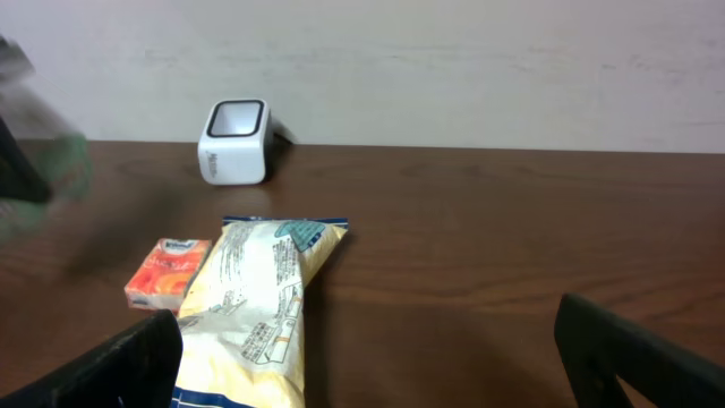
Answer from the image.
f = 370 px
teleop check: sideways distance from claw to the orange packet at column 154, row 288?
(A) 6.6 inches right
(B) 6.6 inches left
B
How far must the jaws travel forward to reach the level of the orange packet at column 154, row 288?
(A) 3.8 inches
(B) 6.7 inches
B
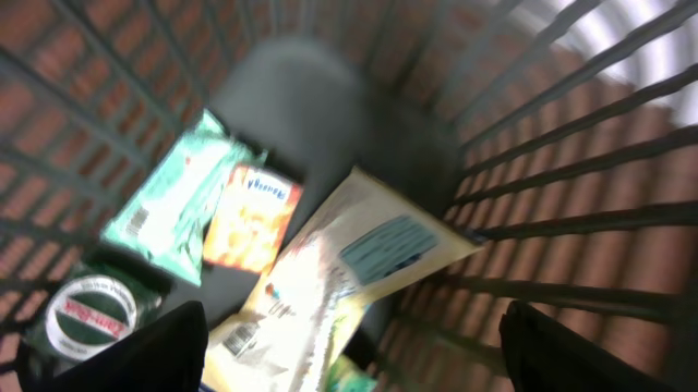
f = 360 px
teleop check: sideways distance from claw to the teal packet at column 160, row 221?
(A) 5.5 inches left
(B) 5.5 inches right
A
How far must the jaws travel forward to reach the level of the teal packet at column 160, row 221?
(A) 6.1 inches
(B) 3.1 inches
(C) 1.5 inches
A
